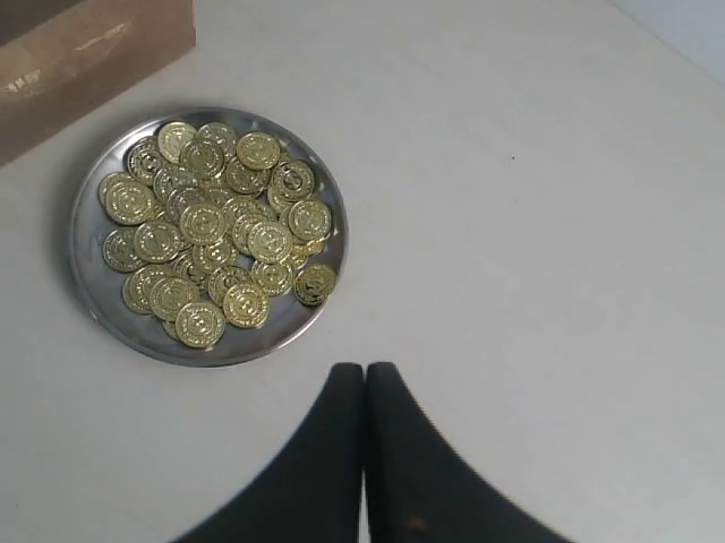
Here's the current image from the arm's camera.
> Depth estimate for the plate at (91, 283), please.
0.399 m
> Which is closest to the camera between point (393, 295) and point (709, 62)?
point (393, 295)
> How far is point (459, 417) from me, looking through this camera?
0.428 m
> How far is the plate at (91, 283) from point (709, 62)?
0.604 m
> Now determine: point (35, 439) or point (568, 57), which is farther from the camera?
point (568, 57)
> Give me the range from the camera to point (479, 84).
0.524 m
